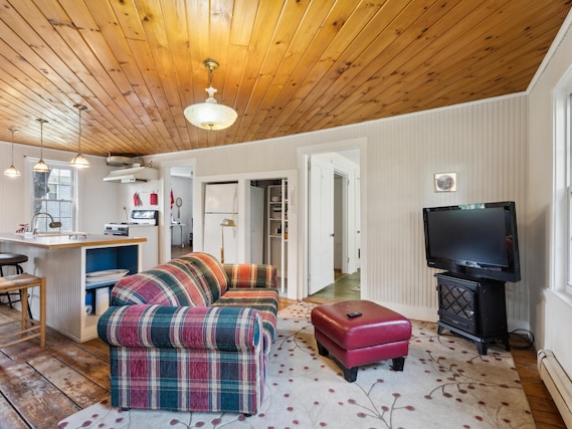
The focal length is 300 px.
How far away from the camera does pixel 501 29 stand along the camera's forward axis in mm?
1994

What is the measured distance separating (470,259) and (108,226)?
20.1ft

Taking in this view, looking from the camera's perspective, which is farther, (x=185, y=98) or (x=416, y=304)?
(x=416, y=304)

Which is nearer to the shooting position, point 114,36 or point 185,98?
point 114,36

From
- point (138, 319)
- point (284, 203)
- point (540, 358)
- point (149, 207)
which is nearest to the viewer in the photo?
point (138, 319)

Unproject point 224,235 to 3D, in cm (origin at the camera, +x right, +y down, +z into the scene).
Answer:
(-107, 37, 527)

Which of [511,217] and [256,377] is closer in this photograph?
[256,377]

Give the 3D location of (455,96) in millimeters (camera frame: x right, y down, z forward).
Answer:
(1747, -1212, 3177)

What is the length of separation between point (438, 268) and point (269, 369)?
2082mm

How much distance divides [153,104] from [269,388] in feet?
9.89

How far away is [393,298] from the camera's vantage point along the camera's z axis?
12.5 feet

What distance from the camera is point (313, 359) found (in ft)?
8.76

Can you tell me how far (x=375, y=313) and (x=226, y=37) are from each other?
2.36 m

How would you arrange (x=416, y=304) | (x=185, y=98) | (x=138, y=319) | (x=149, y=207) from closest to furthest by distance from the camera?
1. (x=138, y=319)
2. (x=185, y=98)
3. (x=416, y=304)
4. (x=149, y=207)

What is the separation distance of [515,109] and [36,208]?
7290 mm

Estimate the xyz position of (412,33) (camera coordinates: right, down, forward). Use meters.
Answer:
(0.83, -1.19, 2.02)

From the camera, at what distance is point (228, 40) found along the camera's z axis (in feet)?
6.76

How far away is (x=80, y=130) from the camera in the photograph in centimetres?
430

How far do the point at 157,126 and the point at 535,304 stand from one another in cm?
474

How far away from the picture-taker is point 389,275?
384 cm

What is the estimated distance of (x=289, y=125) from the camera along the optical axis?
408 cm

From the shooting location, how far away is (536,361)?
2.66 meters

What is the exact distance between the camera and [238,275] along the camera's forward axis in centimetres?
327
